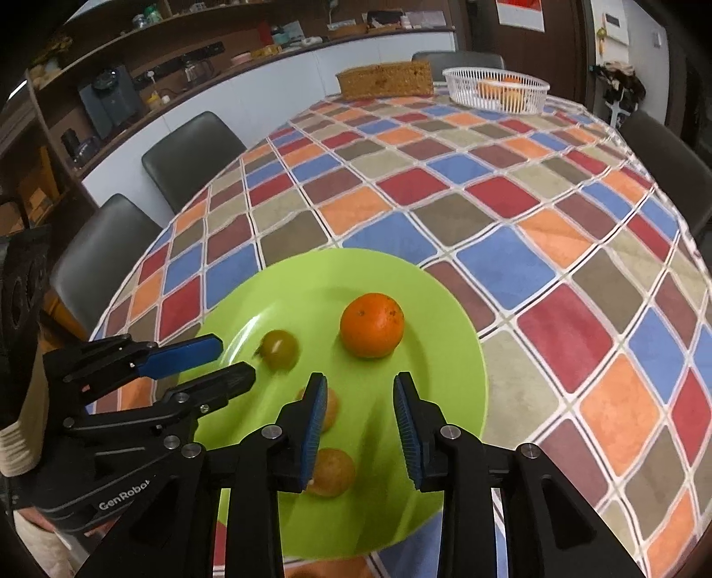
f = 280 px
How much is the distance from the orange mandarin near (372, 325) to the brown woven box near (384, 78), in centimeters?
about 71.8 cm

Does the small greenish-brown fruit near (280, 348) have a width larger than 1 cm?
yes

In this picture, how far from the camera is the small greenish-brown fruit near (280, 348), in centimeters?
about 17.9 cm

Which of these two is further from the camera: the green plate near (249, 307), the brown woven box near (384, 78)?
the brown woven box

